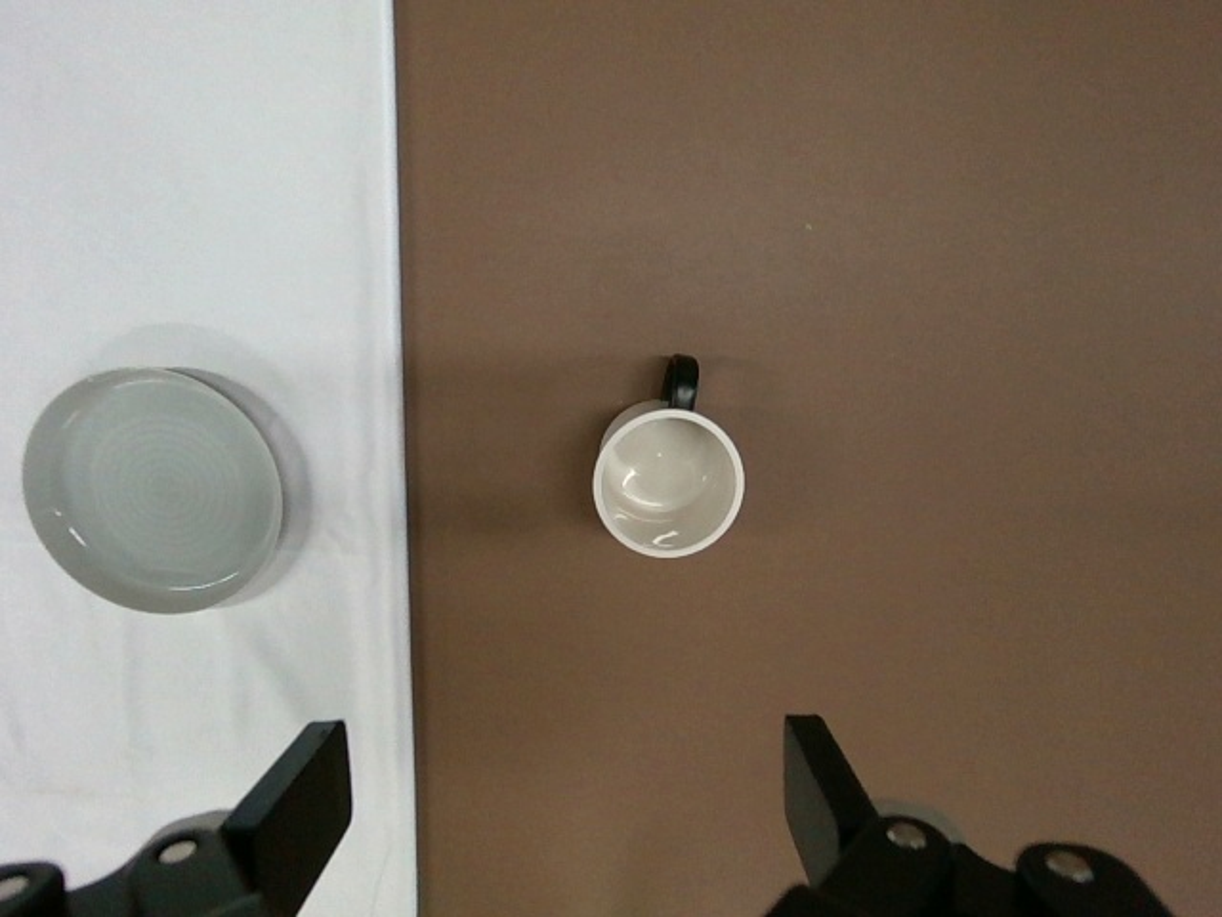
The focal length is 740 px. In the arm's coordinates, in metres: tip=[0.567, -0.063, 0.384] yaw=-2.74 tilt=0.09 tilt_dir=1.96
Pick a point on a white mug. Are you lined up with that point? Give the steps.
White mug: at (669, 469)
Going straight down, the gripper lands at: (594, 452)
Error right in the picture ≈ 0.053 m
Error up in the picture ≈ -0.023 m
Picture right, in the arm's axes = (cos(yaw), sin(yaw)) = (cos(-2.74), sin(-2.74)) = (-0.920, -0.391)
Picture up, in the arm's axes = (-sin(yaw), cos(yaw)) = (0.391, -0.920)
Move = error right × picture right + error up × picture up = 0.053 × (-0.920, -0.391) + (-0.023) × (0.391, -0.920) = (-0.058, 0.000) m
Goal = tip + move = (0.567, -0.063) + (-0.058, 0.000) = (0.509, -0.063) m
Length of the move = √((-0.058)² + 0.000²) = 0.058 m
Lined up (within 0.02 m)? 0.058 ≥ 0.02, so no
